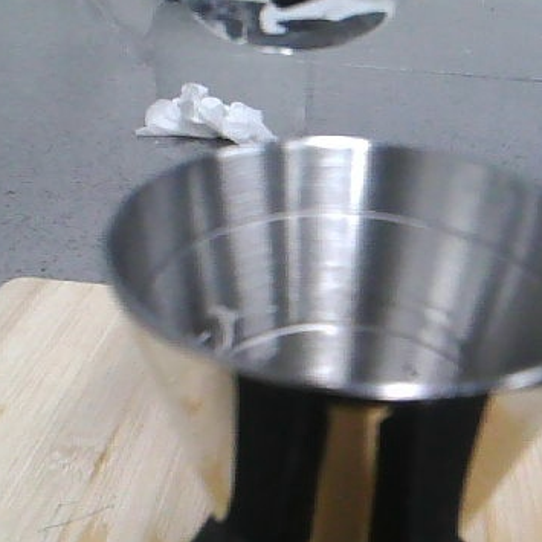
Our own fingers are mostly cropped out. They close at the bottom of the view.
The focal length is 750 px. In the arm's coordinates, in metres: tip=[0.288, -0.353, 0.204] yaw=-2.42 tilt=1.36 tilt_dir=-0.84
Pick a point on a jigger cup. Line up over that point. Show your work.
Jigger cup: at (351, 292)
Spot straight below the gripper: (324, 532)
Error right in the image ≈ 0.002 m
Error up in the image ≈ -0.001 m
Image right, in the arm's axes = (cos(yaw), sin(yaw)) = (cos(-2.42), sin(-2.42)) = (-0.751, -0.661)
Image up, in the arm's axes = (-sin(yaw), cos(yaw)) = (0.661, -0.751)
Move = error right · image right + error up · image up = 0.002 · (-0.751, -0.661) + (-0.001) · (0.661, -0.751) = (-0.002, -0.001) m
New position = tip + move = (0.288, -0.353) + (-0.002, -0.001) = (0.286, -0.354) m
Distance to move = √((-0.002)² + (-0.001)²) = 0.002 m
Lined up already (within 0.02 m)? 0.002 < 0.02, so yes
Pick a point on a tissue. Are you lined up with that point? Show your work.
Tissue: at (196, 113)
Spot straight below the gripper: (324, 532)
Error right in the image ≈ -0.084 m
Error up in the image ≈ 0.415 m
Image right, in the arm's axes = (cos(yaw), sin(yaw)) = (cos(-2.42), sin(-2.42)) = (-0.751, -0.661)
Image up, in the arm's axes = (-sin(yaw), cos(yaw)) = (0.661, -0.751)
Move = error right · image right + error up · image up = -0.084 · (-0.751, -0.661) + 0.415 · (0.661, -0.751) = (0.337, -0.256) m
New position = tip + move = (0.288, -0.353) + (0.337, -0.256) = (0.625, -0.609) m
Distance to move = √(0.337² + (-0.256)²) = 0.423 m
Lined up (within 0.02 m)? 0.423 ≥ 0.02, so no
